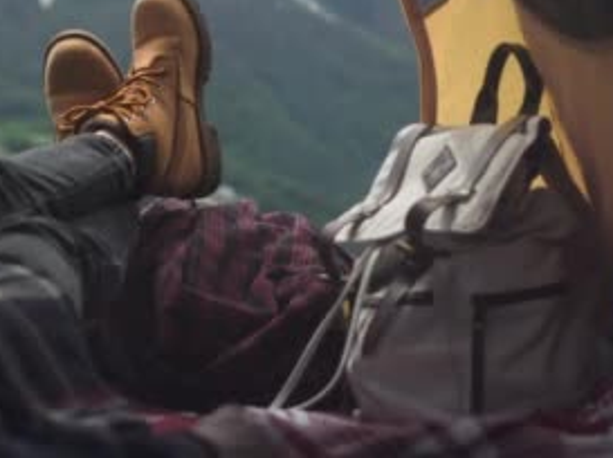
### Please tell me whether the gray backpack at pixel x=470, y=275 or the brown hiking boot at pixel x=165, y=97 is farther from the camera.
The brown hiking boot.

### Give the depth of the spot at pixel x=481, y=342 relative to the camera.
189 centimeters.

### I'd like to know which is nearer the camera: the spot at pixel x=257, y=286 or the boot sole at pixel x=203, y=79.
The spot at pixel x=257, y=286.

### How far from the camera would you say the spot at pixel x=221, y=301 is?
217 centimeters.

